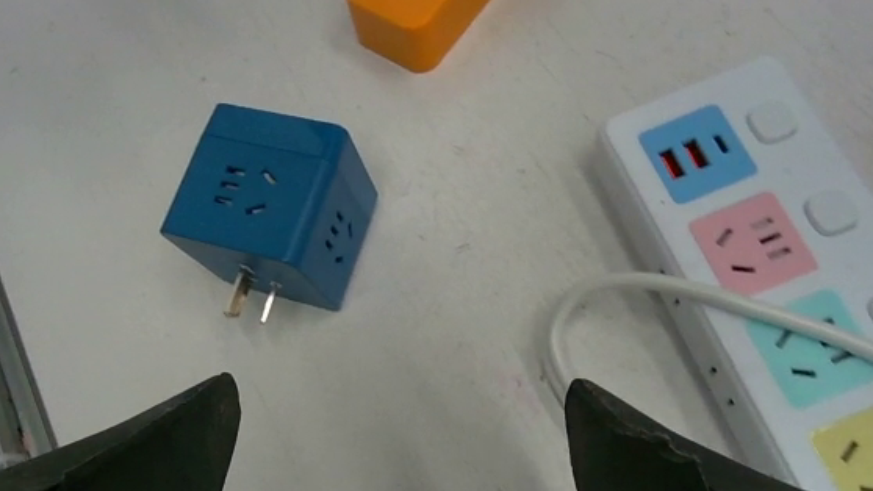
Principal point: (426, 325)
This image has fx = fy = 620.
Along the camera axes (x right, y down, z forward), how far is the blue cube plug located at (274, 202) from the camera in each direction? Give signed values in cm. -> (-5.6, -4.5, 22.6)
